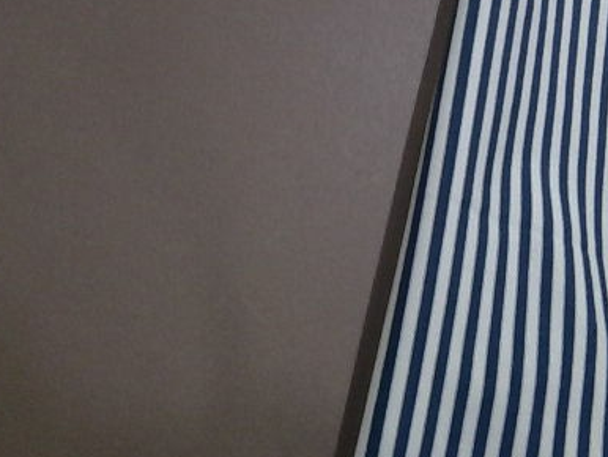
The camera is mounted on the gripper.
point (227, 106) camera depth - 183 mm
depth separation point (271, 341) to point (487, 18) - 35 mm
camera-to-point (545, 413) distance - 190 mm
